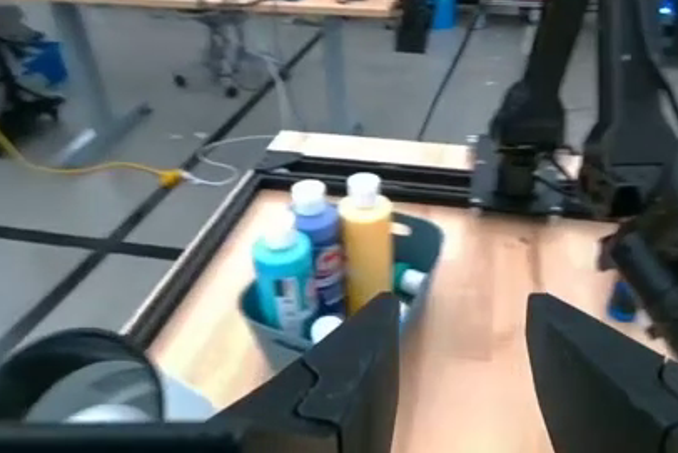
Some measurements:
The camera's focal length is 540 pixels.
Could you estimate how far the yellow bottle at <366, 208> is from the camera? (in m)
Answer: Estimated at 0.499 metres.
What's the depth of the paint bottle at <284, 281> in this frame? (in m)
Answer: Roughly 0.452 metres.
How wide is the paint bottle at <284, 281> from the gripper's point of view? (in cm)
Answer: The paint bottle at <284, 281>: about 4.6 centimetres.
